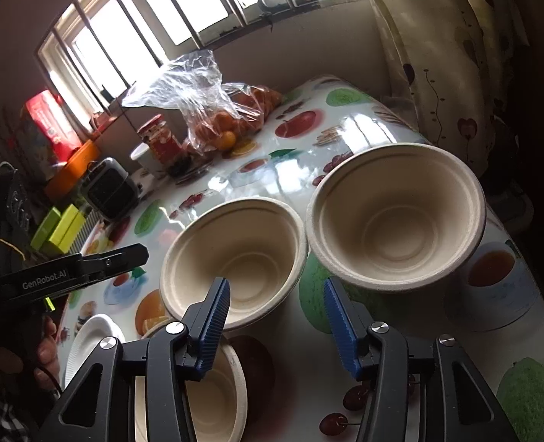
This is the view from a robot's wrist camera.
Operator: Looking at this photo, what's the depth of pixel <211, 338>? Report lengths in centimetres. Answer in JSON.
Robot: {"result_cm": 8.1}
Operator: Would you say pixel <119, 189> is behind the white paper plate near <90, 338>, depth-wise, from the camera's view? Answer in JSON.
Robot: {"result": true}
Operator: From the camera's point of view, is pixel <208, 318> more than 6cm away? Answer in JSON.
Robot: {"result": true}
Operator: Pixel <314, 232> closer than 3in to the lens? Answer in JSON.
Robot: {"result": false}
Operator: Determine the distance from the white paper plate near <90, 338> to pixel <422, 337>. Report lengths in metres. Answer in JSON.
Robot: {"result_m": 0.413}
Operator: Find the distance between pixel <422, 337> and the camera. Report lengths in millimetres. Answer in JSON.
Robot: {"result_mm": 120}
